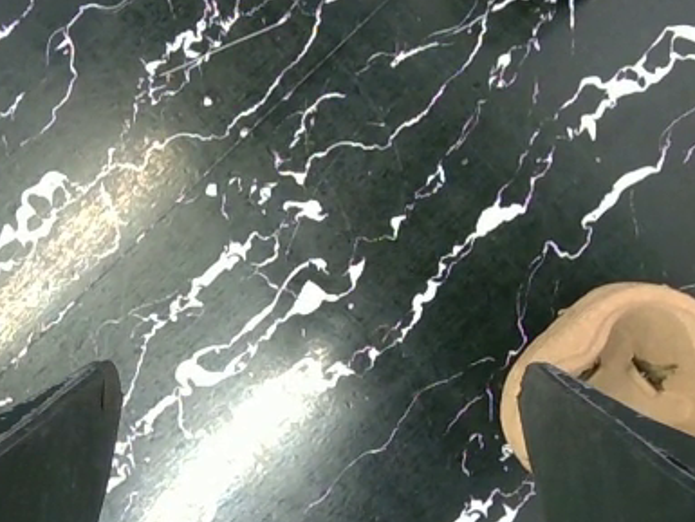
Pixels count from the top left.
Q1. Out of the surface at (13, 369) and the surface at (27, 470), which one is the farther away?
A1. the surface at (13, 369)

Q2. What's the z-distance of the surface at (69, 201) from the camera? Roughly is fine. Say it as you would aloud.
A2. thirty-nine centimetres

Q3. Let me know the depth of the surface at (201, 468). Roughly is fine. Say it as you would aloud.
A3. thirty-eight centimetres

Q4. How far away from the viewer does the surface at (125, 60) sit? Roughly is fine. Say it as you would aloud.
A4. thirty-nine centimetres

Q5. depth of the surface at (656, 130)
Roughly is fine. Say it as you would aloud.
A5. thirty-eight centimetres

